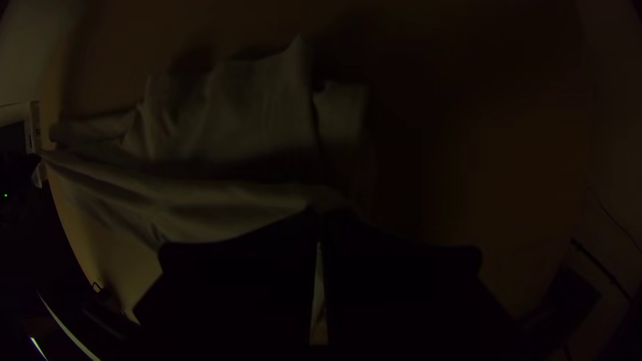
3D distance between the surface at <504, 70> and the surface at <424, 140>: 8.7 cm
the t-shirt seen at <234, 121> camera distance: 12.9 cm
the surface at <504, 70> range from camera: 12.0 cm
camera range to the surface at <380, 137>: 14.6 cm
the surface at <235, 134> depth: 13.0 cm
